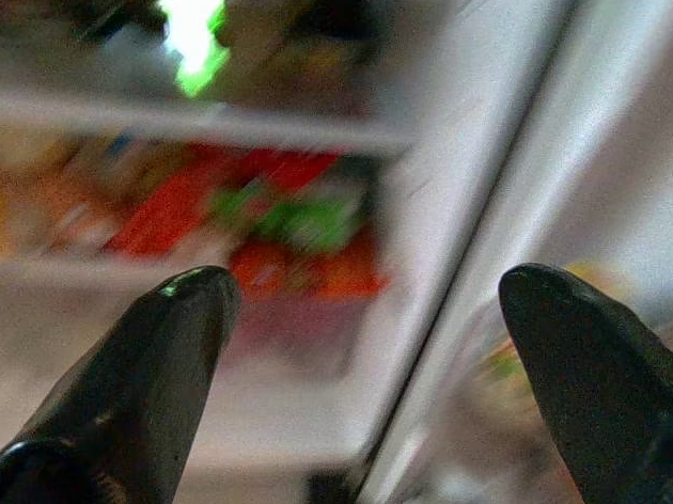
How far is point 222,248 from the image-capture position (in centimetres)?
50.1

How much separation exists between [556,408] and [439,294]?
0.327 m

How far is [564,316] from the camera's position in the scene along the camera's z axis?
0.264 feet

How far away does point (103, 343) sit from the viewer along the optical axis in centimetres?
6.8

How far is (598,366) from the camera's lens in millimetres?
71

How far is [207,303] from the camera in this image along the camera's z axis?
84 millimetres

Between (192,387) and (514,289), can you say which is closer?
(192,387)

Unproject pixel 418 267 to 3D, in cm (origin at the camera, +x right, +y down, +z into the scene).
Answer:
(8.4, 1.6, 44.3)

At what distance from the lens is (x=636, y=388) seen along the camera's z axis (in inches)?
2.51

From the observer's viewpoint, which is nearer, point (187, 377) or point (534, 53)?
point (187, 377)

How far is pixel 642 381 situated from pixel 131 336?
0.252 ft

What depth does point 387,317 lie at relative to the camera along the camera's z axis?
20.44 inches

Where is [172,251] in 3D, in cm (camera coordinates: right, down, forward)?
(-18.6, -0.1, 49.5)

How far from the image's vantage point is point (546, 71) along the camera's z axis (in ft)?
0.855

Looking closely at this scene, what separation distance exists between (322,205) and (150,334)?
42.4 cm

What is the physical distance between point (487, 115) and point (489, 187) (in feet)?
0.174

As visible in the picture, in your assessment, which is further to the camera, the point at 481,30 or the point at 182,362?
the point at 481,30

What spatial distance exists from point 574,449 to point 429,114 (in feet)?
1.216

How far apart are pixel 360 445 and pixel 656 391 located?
0.637 meters

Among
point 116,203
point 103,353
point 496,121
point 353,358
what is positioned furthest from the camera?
point 353,358

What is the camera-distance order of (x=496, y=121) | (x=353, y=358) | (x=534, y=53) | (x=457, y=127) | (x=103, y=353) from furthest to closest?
(x=353, y=358) > (x=457, y=127) > (x=496, y=121) > (x=534, y=53) > (x=103, y=353)

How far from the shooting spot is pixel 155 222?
47.8 cm

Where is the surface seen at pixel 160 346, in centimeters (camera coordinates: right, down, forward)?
(-2.7, 1.5, 6.7)
